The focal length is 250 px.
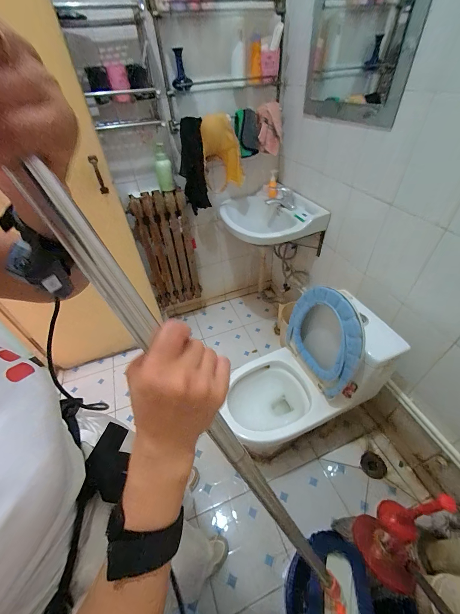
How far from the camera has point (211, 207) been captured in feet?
4.60

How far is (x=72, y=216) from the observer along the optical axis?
0.15 meters

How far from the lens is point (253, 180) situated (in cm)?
150.6

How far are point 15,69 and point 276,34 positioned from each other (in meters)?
1.35

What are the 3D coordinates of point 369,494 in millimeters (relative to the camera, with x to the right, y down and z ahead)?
(618, 827, 1107)

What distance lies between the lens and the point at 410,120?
79.4cm

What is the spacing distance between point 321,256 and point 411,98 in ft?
2.21

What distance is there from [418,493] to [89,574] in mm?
1418

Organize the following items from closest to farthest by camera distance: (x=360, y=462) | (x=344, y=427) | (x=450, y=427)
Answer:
(x=450, y=427), (x=360, y=462), (x=344, y=427)

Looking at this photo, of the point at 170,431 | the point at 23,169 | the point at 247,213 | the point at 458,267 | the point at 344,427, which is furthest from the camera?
the point at 247,213

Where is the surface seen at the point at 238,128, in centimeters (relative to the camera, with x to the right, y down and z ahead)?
(4.0, -85.4, 119.5)

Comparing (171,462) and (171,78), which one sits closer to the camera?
(171,462)

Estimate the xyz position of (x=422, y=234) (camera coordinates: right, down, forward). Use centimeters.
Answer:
(65.3, -24.4, 84.7)

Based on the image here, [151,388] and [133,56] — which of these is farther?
[133,56]

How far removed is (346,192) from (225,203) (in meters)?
0.68

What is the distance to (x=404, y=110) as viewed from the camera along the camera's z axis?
2.606 feet

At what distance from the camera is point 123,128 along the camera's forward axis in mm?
1040

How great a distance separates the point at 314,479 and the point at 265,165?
1.61m

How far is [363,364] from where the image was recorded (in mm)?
850

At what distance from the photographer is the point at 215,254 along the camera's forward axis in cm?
169.1

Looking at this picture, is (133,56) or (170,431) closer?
(170,431)

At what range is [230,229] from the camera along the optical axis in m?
1.25

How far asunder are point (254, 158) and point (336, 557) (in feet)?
5.34
